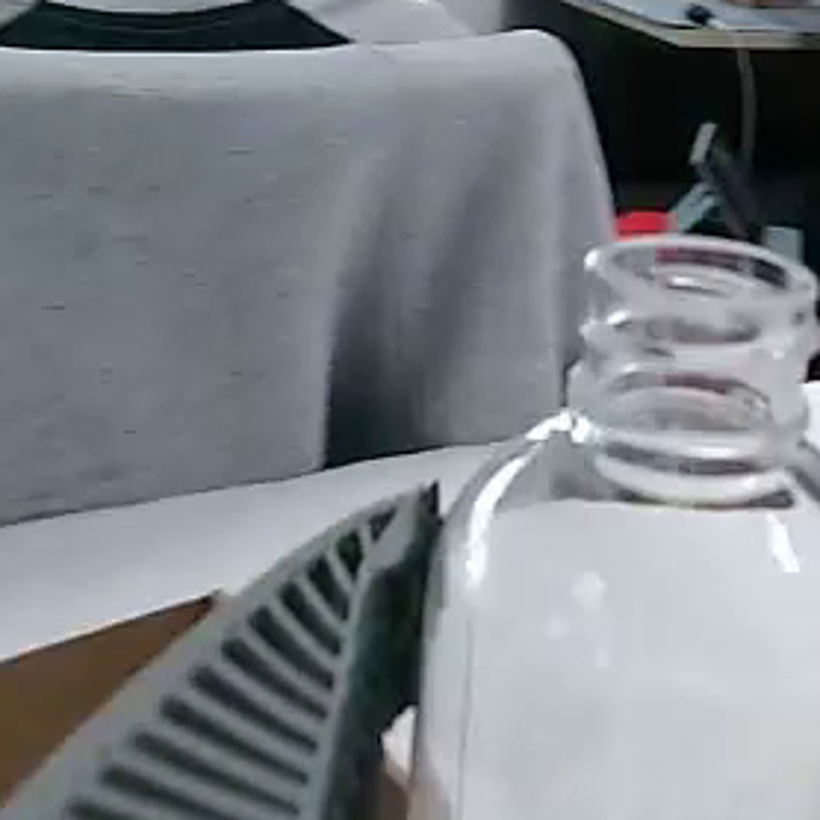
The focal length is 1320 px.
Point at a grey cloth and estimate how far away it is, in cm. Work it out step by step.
Pixel: (4, 284)
Edge pixels: (121, 502), (126, 57)
Size in pixels = sqrt((126 - 121)^2 + (502 - 57)^2) = 445 px
Real size: about 17.2 cm
Depth = focal length * real size / size in pixels = 1320 * 17.2 / 445 = 51.0 cm
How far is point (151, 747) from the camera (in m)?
0.087
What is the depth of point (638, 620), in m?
0.104
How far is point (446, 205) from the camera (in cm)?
59.0
